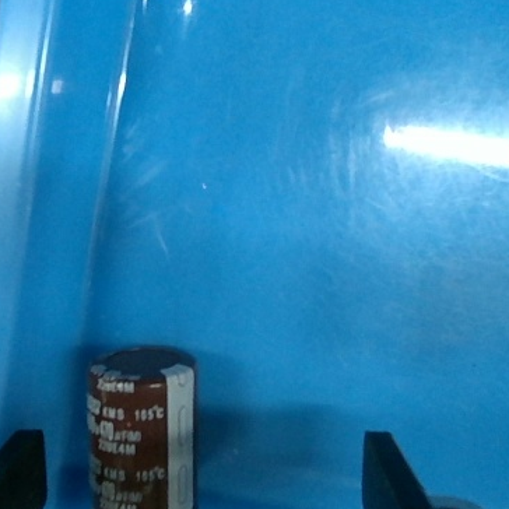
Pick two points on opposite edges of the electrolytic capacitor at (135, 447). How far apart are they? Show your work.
Physical size ≈ 2.7 cm
Edge pixels: (90, 447), (195, 447)
Size in the image = 195 − 90 = 105 px
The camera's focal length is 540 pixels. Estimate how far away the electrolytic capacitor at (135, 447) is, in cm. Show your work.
Distance = focal length × physical size ÷ size in the image = 540 × 2.7 ÷ 105 = 13.9 cm
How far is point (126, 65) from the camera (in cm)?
15.0
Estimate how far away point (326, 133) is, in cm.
15.3
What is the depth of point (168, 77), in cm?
15.0
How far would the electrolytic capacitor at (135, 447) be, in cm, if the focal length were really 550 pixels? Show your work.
Distance = focal length × physical size ÷ size in the image = 550 × 2.7 ÷ 105 = 14.1 cm
